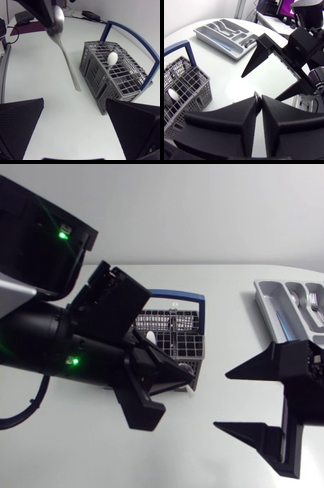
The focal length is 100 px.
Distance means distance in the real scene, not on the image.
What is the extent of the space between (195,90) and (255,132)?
0.224 meters

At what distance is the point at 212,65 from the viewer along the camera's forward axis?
44.2cm

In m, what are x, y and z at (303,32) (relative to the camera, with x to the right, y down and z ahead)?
(0.086, -0.070, 0.118)

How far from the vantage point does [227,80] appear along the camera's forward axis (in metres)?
0.408

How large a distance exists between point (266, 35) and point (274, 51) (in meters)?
0.036

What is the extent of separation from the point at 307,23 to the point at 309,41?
2.56 inches

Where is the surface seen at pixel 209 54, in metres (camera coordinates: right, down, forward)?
(-0.180, -0.125, 0.480)

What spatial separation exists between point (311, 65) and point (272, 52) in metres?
2.127

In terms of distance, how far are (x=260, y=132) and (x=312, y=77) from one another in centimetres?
27.7

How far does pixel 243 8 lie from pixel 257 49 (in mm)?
849

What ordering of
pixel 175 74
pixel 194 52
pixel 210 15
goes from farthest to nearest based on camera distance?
pixel 210 15 → pixel 194 52 → pixel 175 74

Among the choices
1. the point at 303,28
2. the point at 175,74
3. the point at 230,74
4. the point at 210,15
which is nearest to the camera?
the point at 303,28

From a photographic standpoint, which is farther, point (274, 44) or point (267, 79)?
point (267, 79)

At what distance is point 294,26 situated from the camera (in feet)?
3.360

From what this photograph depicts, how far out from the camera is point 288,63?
0.588 ft

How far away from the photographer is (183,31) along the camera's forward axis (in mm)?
581

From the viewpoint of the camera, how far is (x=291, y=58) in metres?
0.166

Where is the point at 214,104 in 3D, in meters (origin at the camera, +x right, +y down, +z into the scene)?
(-0.105, 0.085, 0.338)

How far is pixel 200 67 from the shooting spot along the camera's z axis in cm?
42.2

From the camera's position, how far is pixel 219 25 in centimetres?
63.3

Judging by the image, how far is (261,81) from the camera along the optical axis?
1.435ft

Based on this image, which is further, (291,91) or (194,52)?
(194,52)

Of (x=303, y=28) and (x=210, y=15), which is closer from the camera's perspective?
(x=303, y=28)
